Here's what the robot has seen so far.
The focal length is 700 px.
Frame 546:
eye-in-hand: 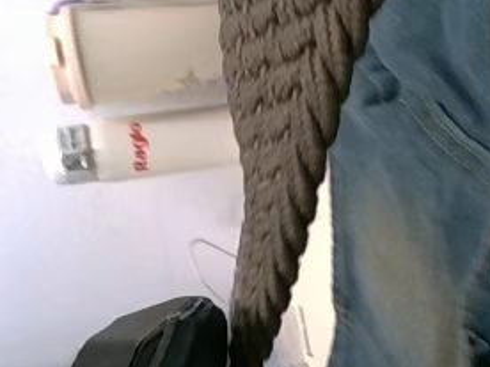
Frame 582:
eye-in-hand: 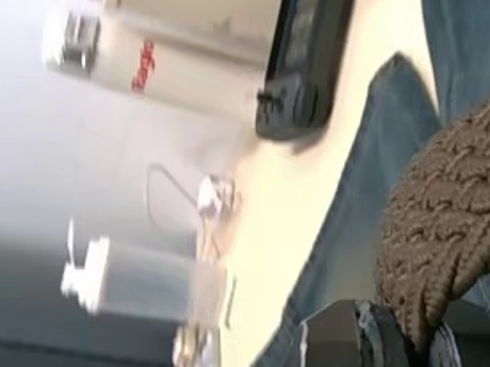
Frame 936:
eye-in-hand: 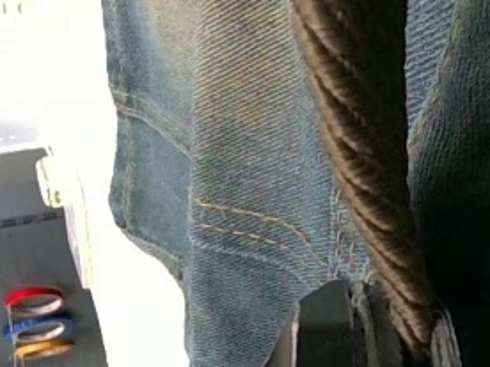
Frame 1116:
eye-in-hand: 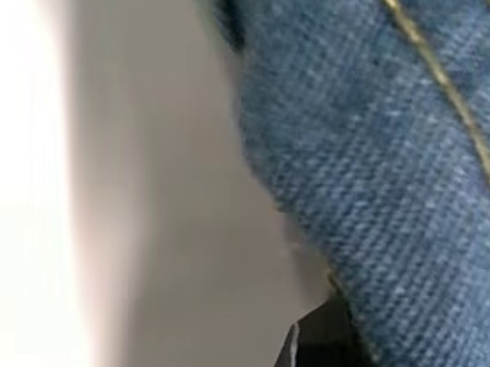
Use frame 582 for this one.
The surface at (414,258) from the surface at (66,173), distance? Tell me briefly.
Somewhere around 84.5 cm.
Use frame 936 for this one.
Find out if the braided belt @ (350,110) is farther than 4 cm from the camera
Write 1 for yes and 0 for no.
1
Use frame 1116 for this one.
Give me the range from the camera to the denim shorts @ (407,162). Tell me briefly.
Maybe 6.0 cm.
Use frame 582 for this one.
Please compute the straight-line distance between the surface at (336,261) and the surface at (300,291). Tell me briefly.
My estimate is 5.8 cm.
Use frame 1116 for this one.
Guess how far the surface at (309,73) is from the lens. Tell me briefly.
Looks like 6.4 cm.
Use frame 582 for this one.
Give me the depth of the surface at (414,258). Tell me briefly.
That's 7.9 cm.
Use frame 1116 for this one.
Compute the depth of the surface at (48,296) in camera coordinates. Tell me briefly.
The camera is 9.6 cm from the surface at (48,296).
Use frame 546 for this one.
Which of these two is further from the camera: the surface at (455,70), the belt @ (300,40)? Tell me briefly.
The surface at (455,70), I'd say.
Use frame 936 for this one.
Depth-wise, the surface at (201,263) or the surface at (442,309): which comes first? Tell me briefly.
I'd say the surface at (442,309).
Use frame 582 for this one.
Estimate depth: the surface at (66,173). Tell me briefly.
The surface at (66,173) sits about 89.1 cm away.
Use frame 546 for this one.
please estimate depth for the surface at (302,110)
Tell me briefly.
Approximately 8.6 cm.
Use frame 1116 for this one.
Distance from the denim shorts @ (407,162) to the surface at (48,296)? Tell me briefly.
About 5.6 cm.
